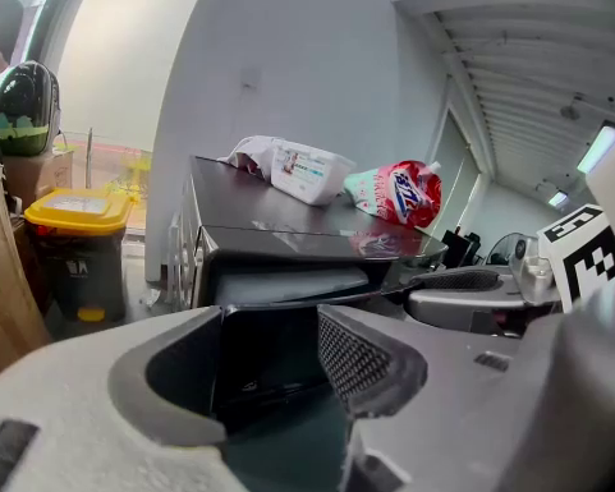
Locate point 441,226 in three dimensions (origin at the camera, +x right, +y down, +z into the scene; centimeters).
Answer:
(258.3, -28.5, 344.0)

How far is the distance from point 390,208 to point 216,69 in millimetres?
918

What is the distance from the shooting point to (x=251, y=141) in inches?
15.03

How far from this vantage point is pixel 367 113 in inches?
44.90

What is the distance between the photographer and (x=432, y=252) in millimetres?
344

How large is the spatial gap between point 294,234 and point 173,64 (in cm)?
94.7

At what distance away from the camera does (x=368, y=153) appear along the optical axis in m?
1.325

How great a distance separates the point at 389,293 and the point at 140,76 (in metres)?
1.366

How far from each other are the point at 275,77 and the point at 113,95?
91.9 centimetres

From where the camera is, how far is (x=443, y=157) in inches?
89.19

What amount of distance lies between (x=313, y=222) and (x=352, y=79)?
1263 millimetres

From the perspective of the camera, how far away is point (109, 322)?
23.40 inches

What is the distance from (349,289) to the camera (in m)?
0.185

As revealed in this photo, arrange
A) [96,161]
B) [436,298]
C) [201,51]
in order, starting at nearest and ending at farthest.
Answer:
[436,298]
[201,51]
[96,161]

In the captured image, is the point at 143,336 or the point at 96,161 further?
the point at 96,161

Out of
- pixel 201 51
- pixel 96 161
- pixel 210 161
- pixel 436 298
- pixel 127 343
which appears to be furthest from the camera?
pixel 96 161

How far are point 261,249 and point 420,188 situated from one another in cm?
51.8

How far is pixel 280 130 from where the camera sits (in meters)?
0.902

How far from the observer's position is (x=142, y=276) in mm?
903

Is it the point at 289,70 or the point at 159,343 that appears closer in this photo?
the point at 159,343

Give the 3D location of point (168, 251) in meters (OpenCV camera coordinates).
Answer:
(-0.748, 0.052, 0.879)

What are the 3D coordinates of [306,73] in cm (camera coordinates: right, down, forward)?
(3.4, -92.4, 79.6)

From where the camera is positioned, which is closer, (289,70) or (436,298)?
(436,298)
